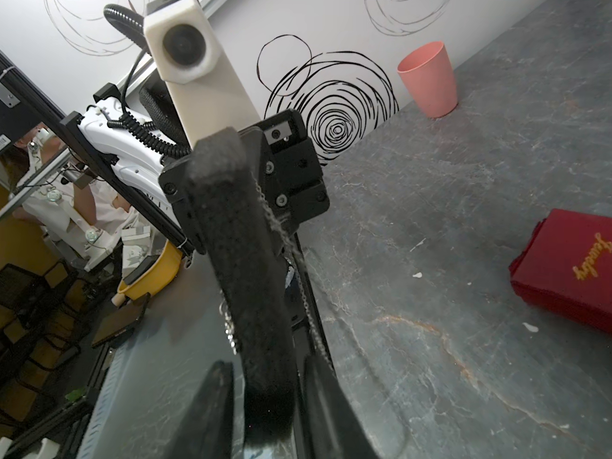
(1) A card covers exactly one half of the image, right or left. Which half must it be if the pink cup is hidden?
Solution: right
(2) Is the horizontal gap from the pink cup to the left edge bigger than half the image width?
Solution: yes
